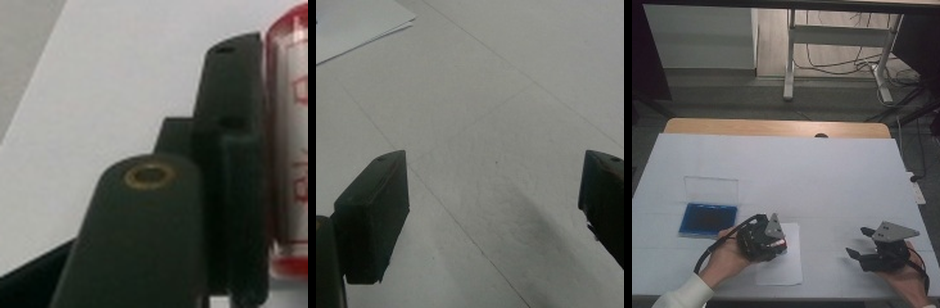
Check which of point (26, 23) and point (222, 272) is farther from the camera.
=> Point (26, 23)
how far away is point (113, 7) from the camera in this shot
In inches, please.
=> Around 6.1 in
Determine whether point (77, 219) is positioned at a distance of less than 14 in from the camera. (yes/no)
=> Yes
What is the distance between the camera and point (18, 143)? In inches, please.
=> Around 6.1 in
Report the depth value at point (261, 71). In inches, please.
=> Around 4.0 in
